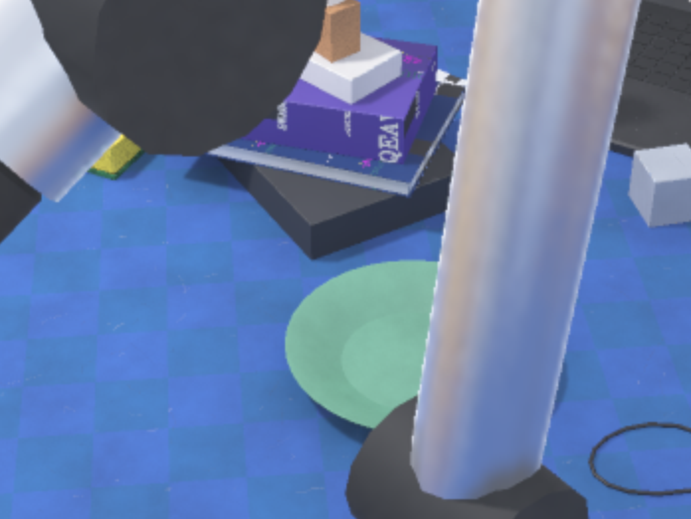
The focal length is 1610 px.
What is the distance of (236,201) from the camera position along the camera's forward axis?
1287mm

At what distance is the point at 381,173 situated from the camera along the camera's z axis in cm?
123.1

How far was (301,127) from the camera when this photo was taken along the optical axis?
1244 millimetres

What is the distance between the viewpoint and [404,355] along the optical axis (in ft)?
3.726

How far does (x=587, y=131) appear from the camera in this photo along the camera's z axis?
689 mm

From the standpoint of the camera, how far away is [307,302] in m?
1.156
